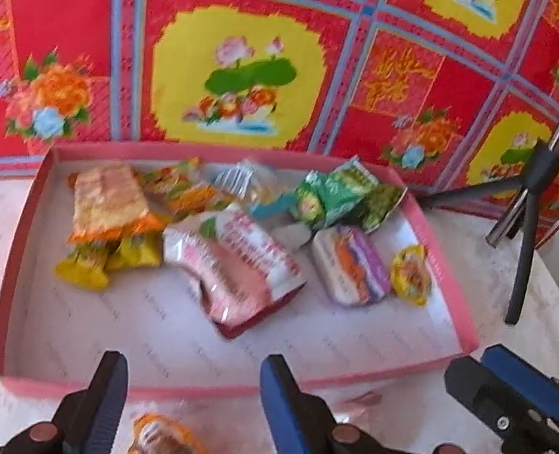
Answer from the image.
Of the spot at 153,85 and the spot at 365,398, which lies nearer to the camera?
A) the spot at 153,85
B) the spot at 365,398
B
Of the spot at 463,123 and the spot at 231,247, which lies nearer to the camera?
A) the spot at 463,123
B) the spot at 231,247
B
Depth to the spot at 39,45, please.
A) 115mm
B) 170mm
B
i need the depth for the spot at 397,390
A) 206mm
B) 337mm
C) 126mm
A
